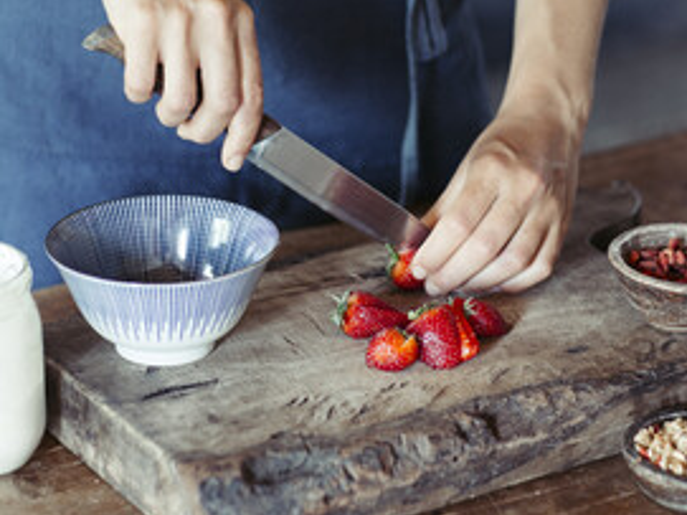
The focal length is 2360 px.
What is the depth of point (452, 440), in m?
1.193
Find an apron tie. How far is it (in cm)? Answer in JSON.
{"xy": [417, 39], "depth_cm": 152.6}
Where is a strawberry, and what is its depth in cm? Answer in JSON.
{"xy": [366, 313], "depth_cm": 126.9}
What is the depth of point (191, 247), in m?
1.312
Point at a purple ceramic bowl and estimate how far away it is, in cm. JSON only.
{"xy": [163, 270], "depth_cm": 130.5}
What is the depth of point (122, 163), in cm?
143.3
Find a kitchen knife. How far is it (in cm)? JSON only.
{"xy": [310, 173], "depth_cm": 130.5}
